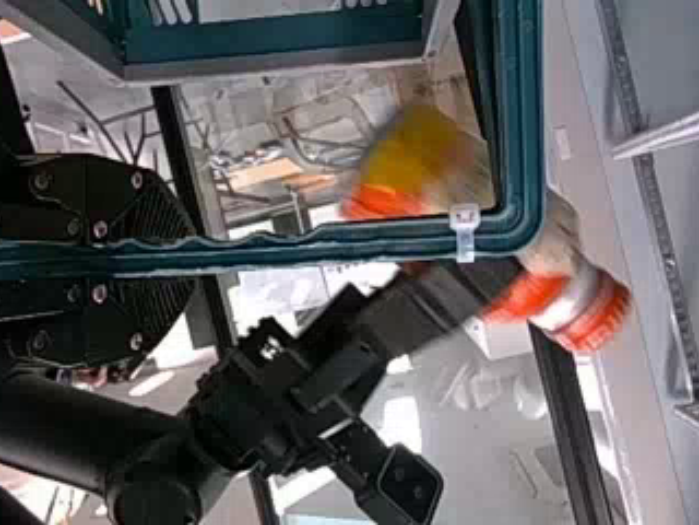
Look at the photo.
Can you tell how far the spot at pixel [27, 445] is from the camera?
30.4 centimeters.

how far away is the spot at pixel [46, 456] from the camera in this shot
30.1 centimeters.

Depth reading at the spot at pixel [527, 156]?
12.5 centimeters.

